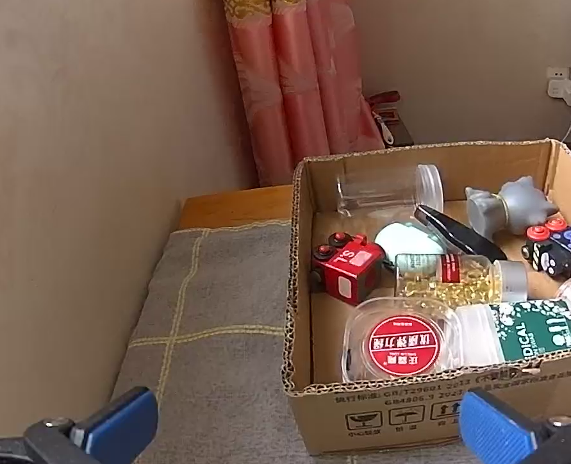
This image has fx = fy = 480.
Operator: What's the depth to pixel column 439, row 115 in centimetres?
Robot: 143.6
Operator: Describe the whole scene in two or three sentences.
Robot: An open cardboard box full of assorted items, including a red toy vehicle, a grey animal-shaped figure, clear containers and a jar of gold-coloured pieces, sits on a grey cloth with yellow lines. Behind it are plain walls, a pink curtain and a white power outlet on the right. Two blue-padded gripper fingers reach in from the bottom of the picture.
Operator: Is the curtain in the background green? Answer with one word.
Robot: No
Operator: So how far away from us is the cardboard box at column 404, row 402 in this picture in centimetres?
Robot: 23.9
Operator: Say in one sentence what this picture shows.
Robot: An open cardboard box holding toys, clear containers and other small items sits on a grey cloth, with blue gripper fingers visible at the bottom of the view.
Operator: What is the direct line distance between the cardboard box at column 404, row 402 and pixel column 331, row 109 in centimetres?
Robot: 68.0
Operator: Find the depth of the grey-cushioned tabletop at column 213, row 311. (Unit: centimetres)
Robot: 39.6
